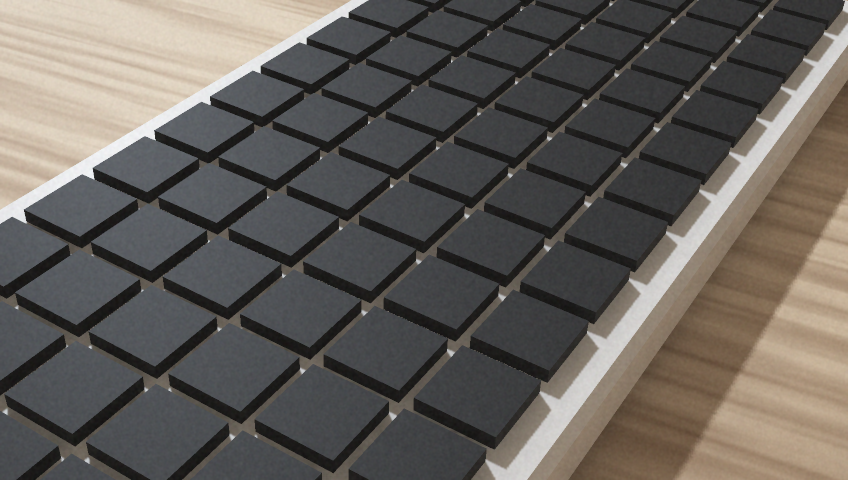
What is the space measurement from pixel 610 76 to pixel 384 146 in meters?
0.070

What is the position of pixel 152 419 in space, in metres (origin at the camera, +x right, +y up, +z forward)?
(-0.045, -0.029, 0.183)

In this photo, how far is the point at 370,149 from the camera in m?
0.251

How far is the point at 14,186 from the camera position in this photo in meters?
0.264

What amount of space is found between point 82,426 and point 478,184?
9.9 cm

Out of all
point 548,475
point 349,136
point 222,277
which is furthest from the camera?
point 349,136

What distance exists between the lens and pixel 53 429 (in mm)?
183

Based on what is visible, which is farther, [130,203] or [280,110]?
[280,110]

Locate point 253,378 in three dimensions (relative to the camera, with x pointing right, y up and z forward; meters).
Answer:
(-0.029, -0.024, 0.191)

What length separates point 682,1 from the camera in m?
0.319

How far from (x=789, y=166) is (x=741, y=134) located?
0.026m

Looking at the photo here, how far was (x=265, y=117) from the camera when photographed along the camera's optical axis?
0.262 metres

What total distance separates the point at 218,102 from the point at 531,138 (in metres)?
0.075

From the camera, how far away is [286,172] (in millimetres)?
242

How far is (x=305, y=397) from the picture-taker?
7.40 inches

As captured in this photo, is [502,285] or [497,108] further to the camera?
[497,108]

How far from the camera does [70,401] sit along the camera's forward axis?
185 millimetres

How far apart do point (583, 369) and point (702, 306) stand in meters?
0.049

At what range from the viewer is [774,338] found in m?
0.230

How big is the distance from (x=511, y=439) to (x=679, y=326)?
6.2cm

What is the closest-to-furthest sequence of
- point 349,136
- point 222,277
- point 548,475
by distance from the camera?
point 548,475, point 222,277, point 349,136

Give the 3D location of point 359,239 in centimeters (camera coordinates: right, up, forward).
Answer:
(-1.3, 0.0, 22.4)
